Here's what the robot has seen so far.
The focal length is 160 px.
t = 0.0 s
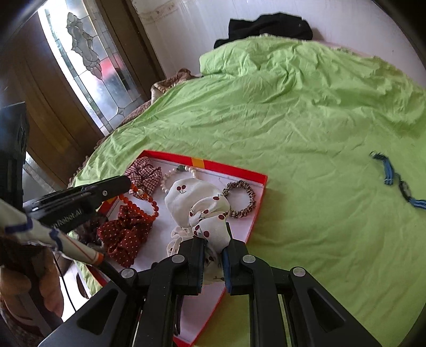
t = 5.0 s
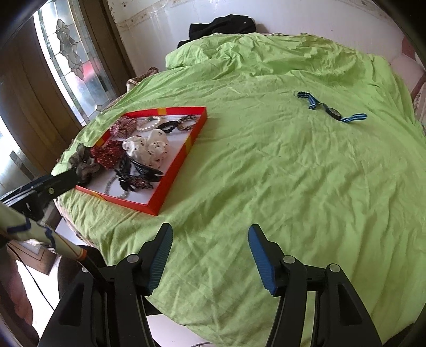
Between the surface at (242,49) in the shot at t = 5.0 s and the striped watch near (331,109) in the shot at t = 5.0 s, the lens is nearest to the striped watch near (331,109) in the shot at t = 5.0 s.
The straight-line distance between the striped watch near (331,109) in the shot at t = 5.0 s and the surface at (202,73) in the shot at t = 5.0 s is 18.2 inches.
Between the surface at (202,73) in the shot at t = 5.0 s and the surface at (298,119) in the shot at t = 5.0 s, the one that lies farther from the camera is the surface at (202,73) in the shot at t = 5.0 s.
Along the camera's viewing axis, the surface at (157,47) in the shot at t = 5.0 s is 32.3 inches out.
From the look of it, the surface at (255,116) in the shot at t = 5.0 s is 13.0 inches from the camera.
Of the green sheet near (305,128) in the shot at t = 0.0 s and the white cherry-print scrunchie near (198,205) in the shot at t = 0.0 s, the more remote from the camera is the green sheet.
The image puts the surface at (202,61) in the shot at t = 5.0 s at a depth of 22.1 inches.
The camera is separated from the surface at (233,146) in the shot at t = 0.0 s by 12.6 inches.
